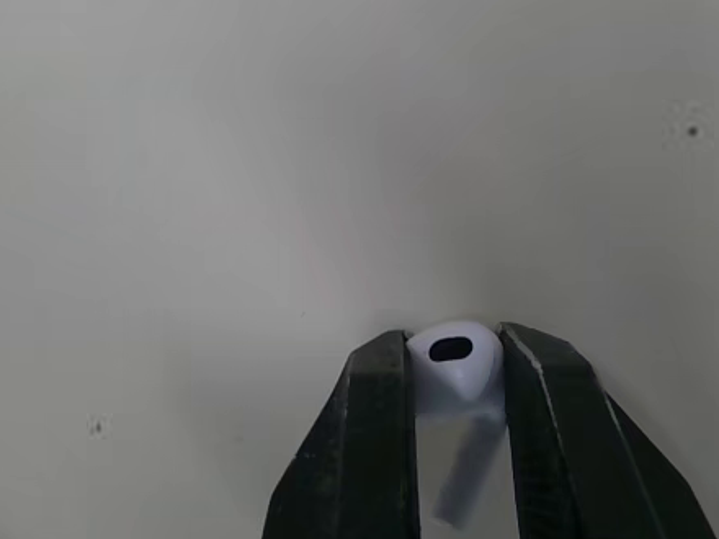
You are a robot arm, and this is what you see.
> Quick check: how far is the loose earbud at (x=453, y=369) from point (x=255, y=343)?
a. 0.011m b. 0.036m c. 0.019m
b
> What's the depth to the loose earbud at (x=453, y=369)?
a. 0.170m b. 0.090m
b
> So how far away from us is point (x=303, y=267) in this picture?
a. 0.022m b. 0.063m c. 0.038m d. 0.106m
d
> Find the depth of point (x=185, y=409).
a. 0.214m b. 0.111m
b
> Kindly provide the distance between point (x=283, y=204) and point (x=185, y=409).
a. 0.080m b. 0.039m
b
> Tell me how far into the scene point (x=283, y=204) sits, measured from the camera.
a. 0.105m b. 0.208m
a
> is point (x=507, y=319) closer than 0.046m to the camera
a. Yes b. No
b
